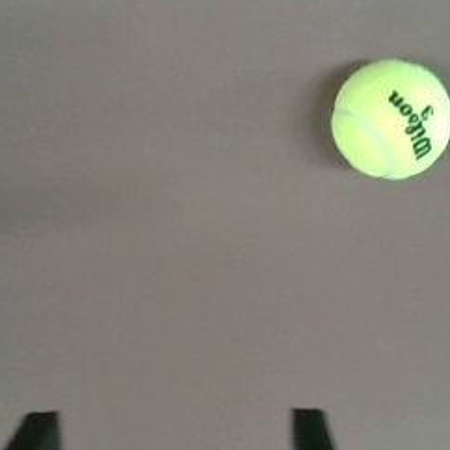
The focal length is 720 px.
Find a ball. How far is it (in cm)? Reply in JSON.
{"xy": [391, 119], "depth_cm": 38.9}
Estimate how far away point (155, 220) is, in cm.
46.8
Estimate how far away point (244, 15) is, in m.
0.427
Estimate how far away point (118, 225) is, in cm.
46.9
